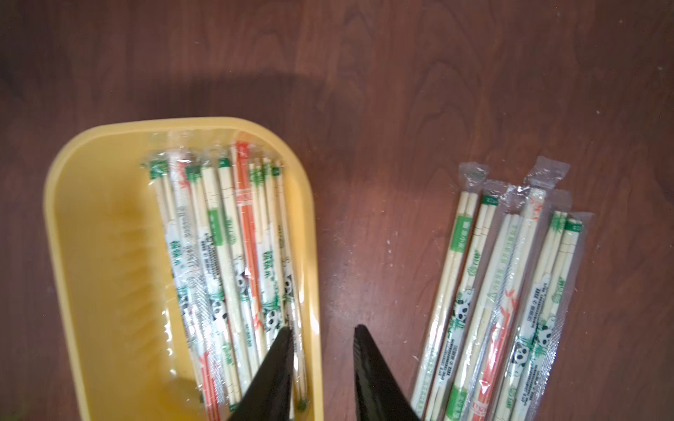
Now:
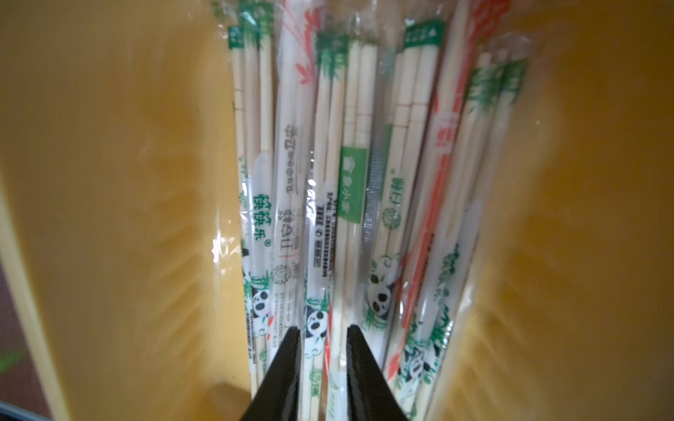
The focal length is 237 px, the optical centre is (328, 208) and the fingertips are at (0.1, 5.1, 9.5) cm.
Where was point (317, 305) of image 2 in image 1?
[215, 297]
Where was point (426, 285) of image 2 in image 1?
[259, 270]
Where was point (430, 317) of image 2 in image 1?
[268, 288]
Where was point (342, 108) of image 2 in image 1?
[204, 194]
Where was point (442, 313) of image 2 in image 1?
[275, 285]
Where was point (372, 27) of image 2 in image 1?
[211, 158]
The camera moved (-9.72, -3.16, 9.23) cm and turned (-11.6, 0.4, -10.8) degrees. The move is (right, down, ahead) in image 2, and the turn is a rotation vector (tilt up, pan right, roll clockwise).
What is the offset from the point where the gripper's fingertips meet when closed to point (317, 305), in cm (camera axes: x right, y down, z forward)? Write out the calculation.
Same point in image 1: (215, 297)
Lens distortion: small
With the camera's turn undone = (215, 297) rotated by (11.6, -0.4, 10.8) degrees = (208, 224)
Shift in x = 208 - 317 = -109 px
Pixels from centre = 208 - 328 = -120 px
Depth = (focal length * move right - pixels from centre * move ahead) / shift = (237 * (-9.72) - (-120) * 9.23) / (-109) = (-2303.64 - (-1107.6)) / (-109) = -1196.04 / (-109) = 11.0 cm
Right of the camera: about -0.5 cm
Down from the camera: about 4.2 cm
Offset = (right, down, depth) - fingertips = (-0.5, 4.2, 11.0) - (0.1, 5.1, 9.5) = (-0.6, -0.9, 1.5) cm
Between the fingers? no
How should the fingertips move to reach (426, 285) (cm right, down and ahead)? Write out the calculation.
Same point in image 1: (259, 270)
Lens distortion: small
With the camera's turn undone = (259, 270) rotated by (11.6, -0.4, 10.8) degrees = (253, 207)
Shift in x = 253 - 426 = -173 px
Pixels from centre = 253 - 328 = -75 px
Depth = (focal length * move right - pixels from centre * move ahead) / shift = (237 * (-9.72) - (-75) * 9.23) / (-173) = (-2303.64 - (-692.25)) / (-173) = -1611.39 / (-173) = 9.3 cm
Right of the camera = (x - centre x) * depth / focal length = (426 - 328) * 9.3 / 237 = 3.8 cm
Down from the camera = (y - centre y) * depth / focal length = (285 - 208) * 9.3 / 237 = 3.0 cm
Offset = (right, down, depth) - fingertips = (3.8, 3.0, 9.3) - (0.1, 5.1, 9.5) = (3.7, -2.1, -0.2) cm
Between the fingers? no
